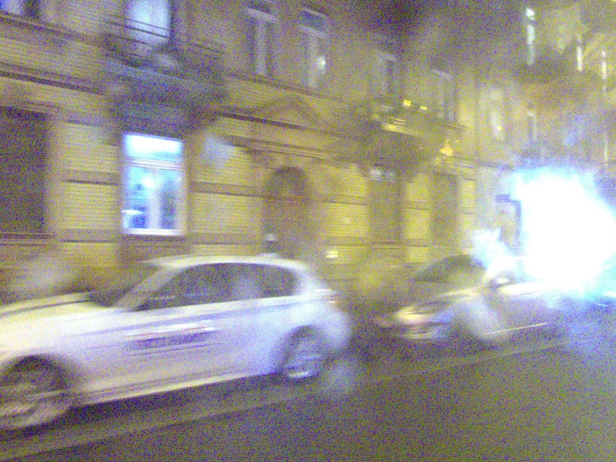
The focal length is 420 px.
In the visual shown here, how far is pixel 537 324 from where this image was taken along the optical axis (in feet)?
24.7

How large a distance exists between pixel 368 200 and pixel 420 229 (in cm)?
217

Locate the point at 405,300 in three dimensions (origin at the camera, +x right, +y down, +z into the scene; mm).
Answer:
(1437, 991, 6255)

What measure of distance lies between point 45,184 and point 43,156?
508mm

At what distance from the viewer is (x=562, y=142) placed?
18249mm

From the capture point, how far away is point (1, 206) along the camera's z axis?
690cm

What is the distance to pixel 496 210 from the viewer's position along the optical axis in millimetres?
14109

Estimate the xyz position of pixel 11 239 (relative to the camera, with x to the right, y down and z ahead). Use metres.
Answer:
(-5.18, 0.14, 6.92)

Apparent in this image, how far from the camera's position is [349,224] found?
11228 mm

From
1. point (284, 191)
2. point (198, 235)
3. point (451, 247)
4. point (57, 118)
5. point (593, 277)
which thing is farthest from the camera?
point (451, 247)

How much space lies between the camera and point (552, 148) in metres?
16.6

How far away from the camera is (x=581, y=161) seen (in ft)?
61.1

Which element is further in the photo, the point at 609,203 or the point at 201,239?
the point at 609,203

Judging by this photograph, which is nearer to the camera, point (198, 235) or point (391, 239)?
point (198, 235)

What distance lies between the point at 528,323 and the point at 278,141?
629 cm

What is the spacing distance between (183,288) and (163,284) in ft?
0.79

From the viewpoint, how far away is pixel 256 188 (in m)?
9.56

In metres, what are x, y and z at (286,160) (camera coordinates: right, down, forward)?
(-0.55, -1.65, 10.13)

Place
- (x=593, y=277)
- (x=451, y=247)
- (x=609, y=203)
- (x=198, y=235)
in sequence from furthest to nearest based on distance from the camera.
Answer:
1. (x=609, y=203)
2. (x=451, y=247)
3. (x=593, y=277)
4. (x=198, y=235)

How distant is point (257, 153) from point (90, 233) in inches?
158

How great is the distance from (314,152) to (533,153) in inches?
366

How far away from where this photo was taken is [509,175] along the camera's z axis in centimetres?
1558

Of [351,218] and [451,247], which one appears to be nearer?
[351,218]
